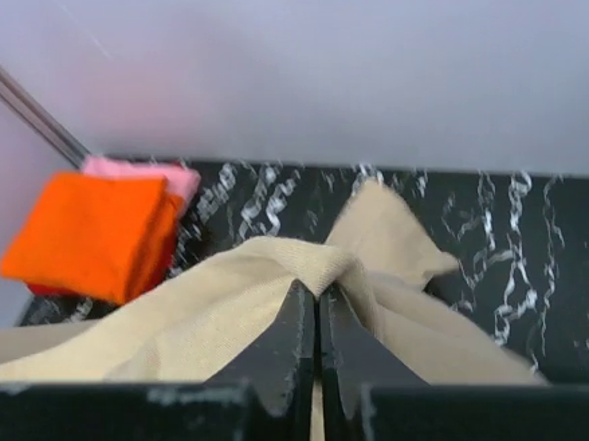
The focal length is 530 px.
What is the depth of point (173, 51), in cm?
67.0
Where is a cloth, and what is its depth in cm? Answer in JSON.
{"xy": [95, 239], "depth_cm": 74.7}
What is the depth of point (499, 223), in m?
0.691
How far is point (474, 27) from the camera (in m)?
0.531
